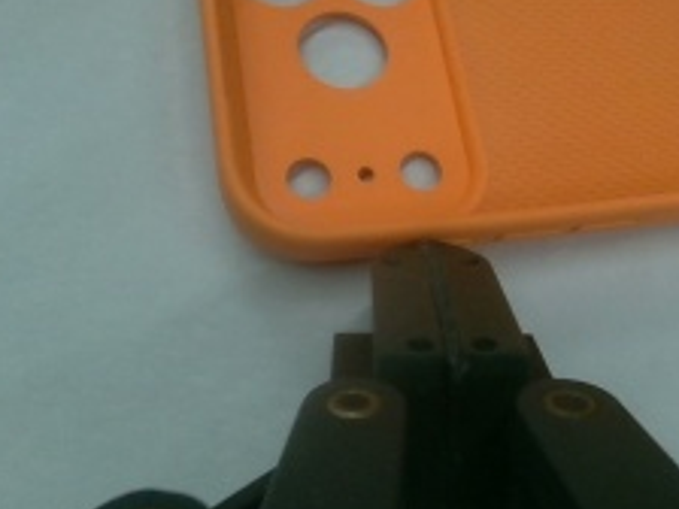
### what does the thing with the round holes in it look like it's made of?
it looks like it's made of a rubbery or soft plastic material.

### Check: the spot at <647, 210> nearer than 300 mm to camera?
Yes.

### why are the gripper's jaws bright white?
they aren't white, the gripper's jaws are dark, close to black or brown.

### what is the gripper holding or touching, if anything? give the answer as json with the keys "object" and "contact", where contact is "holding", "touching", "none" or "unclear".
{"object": "orange phone case", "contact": "unclear"}

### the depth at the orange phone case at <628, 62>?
125 mm.

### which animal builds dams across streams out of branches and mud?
beavers build dams out of branches and mud.

